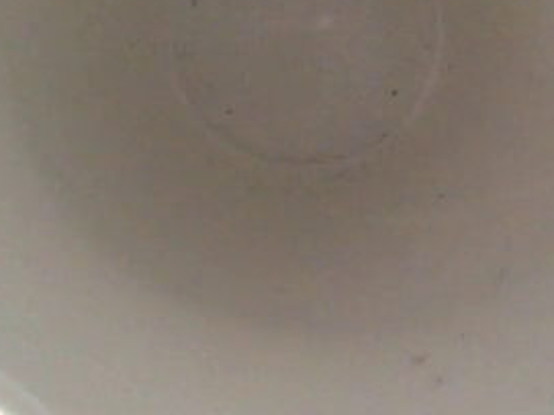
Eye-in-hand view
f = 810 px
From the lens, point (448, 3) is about 5 inches away.
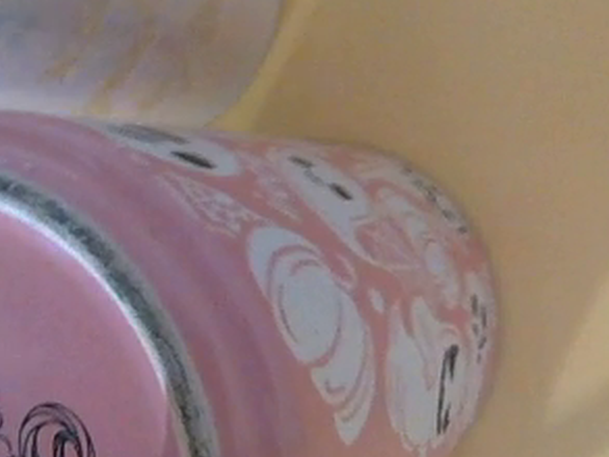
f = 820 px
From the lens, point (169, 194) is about 4 inches away.
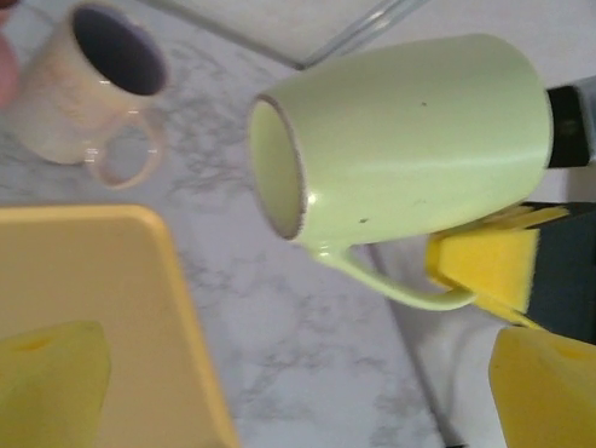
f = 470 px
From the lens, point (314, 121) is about 6 inches away.
